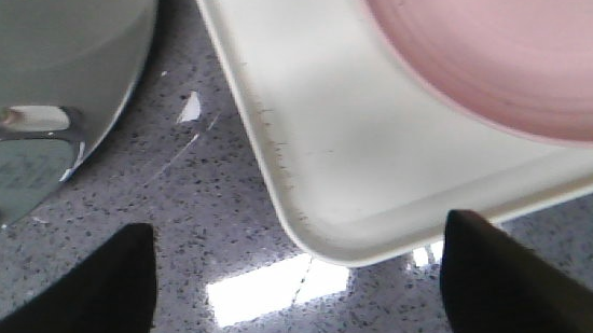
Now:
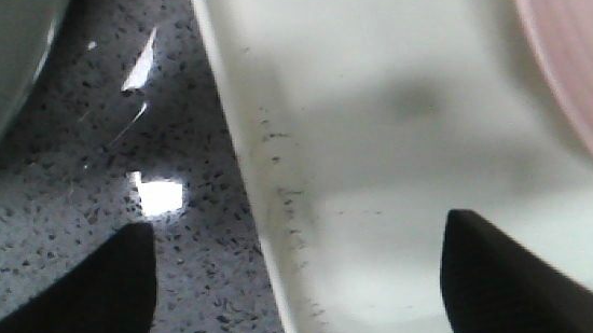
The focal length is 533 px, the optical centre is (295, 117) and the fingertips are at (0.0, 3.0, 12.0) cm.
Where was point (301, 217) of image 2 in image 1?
[287, 158]
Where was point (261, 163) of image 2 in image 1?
[258, 127]
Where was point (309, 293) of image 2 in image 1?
[296, 205]
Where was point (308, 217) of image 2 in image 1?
[291, 158]
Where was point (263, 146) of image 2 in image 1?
[258, 116]
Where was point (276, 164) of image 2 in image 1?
[267, 127]
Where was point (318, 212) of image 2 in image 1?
[297, 155]
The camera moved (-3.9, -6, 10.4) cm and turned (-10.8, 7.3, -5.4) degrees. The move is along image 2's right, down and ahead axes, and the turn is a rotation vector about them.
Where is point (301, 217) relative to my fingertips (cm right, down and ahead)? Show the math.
Same point in image 1: (287, 158)
Lens distortion: small
Without the rotation = (287, 158) rotated by (10.8, -7.3, 5.4) degrees = (219, 53)
Shift in y = 53 − 217 = -164 px
Pixels from centre = 53 − 117 = -64 px
Depth = (focal length × move down − pixels from centre × move ahead) ÷ shift = (533 × (-6) − (-64) × 10.4) ÷ (-164) = (-3198 − (-665.6)) ÷ (-164) = -2532.4 ÷ (-164) = 15.4 cm
Right of the camera = (x − centre x) × depth ÷ focal length = (301 − 295) × 15.4 ÷ 533 = 0.2 cm
Down from the camera = (y − centre y) × depth ÷ focal length = (217 − 117) × 15.4 ÷ 533 = 2.9 cm
Offset = (right, down, depth) − fingertips = (0.2, 2.9, 15.4) − (0.0, 3.0, 12.0) = (0.2, -0.1, 3.4) cm
Between the fingers? no
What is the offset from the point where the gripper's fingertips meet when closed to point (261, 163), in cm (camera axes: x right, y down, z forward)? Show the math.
Same point in image 1: (258, 127)
Lens distortion: small
Without the rotation = (258, 127) rotated by (10.8, -7.3, 5.4) degrees = (192, 18)
Shift in y = 18 − 163 = -145 px
Pixels from centre = 18 − 117 = -99 px
Depth = (focal length × move down − pixels from centre × move ahead) ÷ shift = (533 × (-6) − (-99) × 10.4) ÷ (-145) = (-3198 − (-1029.6)) ÷ (-145) = -2168.4 ÷ (-145) = 15.0 cm
Right of the camera = (x − centre x) × depth ÷ focal length = (261 − 295) × 15.0 ÷ 533 = -1.0 cm
Down from the camera = (y − centre y) × depth ÷ focal length = (163 − 117) × 15.0 ÷ 533 = 1.3 cm
Offset = (right, down, depth) − fingertips = (-1.0, 1.3, 15.0) − (0.0, 3.0, 12.0) = (-1.0, -1.7, 3.0) cm
Between the fingers? no
